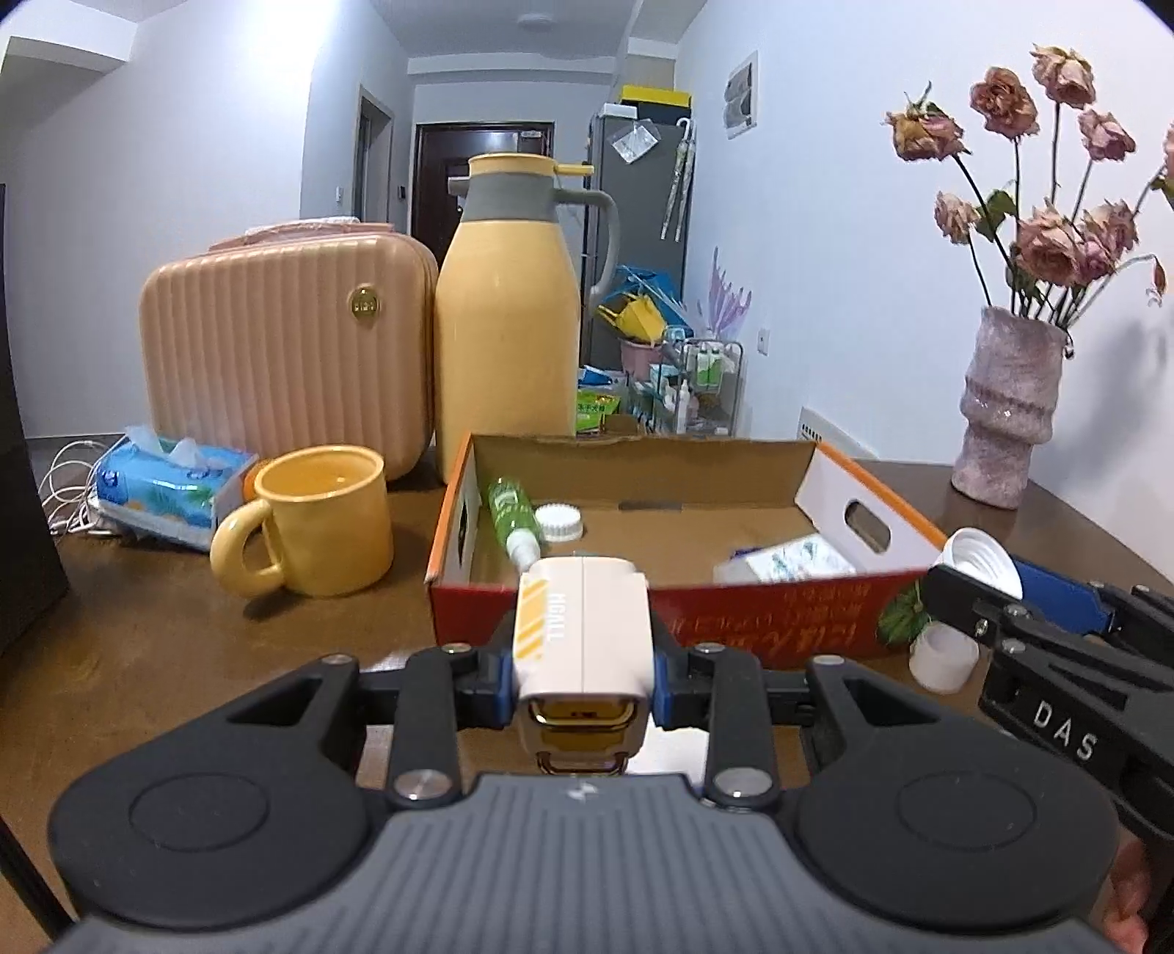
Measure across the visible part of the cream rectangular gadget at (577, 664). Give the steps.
Actual size ≈ 3.0 cm
Opposite edges: (513, 664), (653, 664)
Size in the image = 653 - 513 = 140 px
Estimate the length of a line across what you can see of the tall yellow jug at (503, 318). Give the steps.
Actual size ≈ 13.2 cm
Opposite edges: (435, 310), (579, 328)
Size in the image = √((579 - 435)² + (328 - 310)²) = 145 px
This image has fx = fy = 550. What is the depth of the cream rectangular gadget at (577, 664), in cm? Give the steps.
Depth = focal length · actual size / size in the image = 550 · 3.0 / 140 = 11.8 cm
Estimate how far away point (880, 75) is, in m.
0.926
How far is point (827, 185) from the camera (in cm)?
130.4
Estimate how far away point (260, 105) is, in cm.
185.2
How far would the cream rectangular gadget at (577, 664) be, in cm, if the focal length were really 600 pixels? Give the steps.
Depth = focal length · actual size / size in the image = 600 · 3.0 / 140 = 12.9 cm
